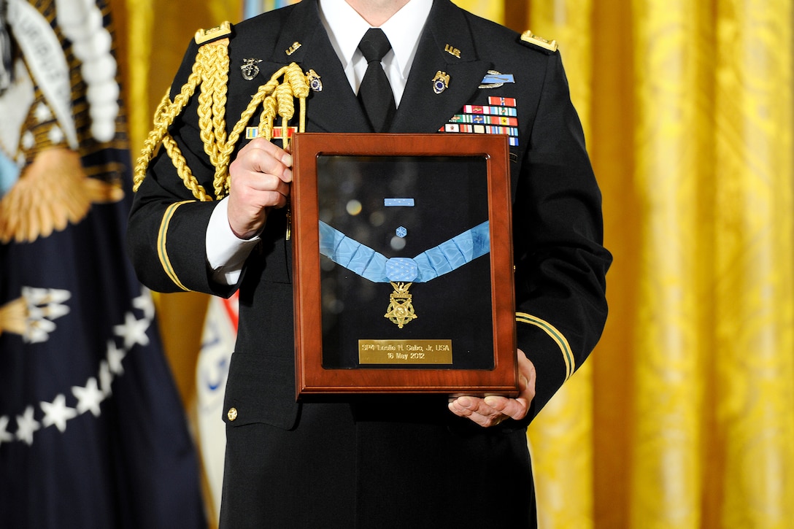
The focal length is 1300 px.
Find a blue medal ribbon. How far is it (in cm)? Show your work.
Position in the image: (405, 265)
Endpoints: (322, 254), (489, 251)
Size in pixels = sqrt((489 - 322)^2 + (254 - 251)^2) = 167 px
Actual size ≈ 19.1 cm
Depth = focal length * actual size / size in pixels = 1300 * 19.1 / 167 = 148.7 cm
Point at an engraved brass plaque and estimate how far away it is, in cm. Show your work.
Position in the image: (405, 351)
Endpoints: (358, 351), (451, 352)
Size in pixels = sqrt((451 - 358)^2 + (352 - 351)^2) = 93 px
Actual size ≈ 10.5 cm
Depth = focal length * actual size / size in pixels = 1300 * 10.5 / 93 = 146.8 cm
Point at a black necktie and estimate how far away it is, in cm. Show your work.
Position in the image: (376, 81)
Endpoints: (372, 28), (379, 131)
Size in pixels = sqrt((379 - 372)^2 + (131 - 28)^2) = 103 px
Actual size ≈ 13.5 cm
Depth = focal length * actual size / size in pixels = 1300 * 13.5 / 103 = 170.4 cm
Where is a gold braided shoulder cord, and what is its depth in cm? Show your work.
Position in the image: (215, 116)
Endpoints: (134, 173), (299, 66)
Size in pixels = sqrt((299 - 134)^2 + (173 - 66)^2) = 197 px
Actual size ≈ 25.7 cm
Depth = focal length * actual size / size in pixels = 1300 * 25.7 / 197 = 169.6 cm
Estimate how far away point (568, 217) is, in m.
1.749
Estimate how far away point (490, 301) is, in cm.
149.2
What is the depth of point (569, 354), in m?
1.673
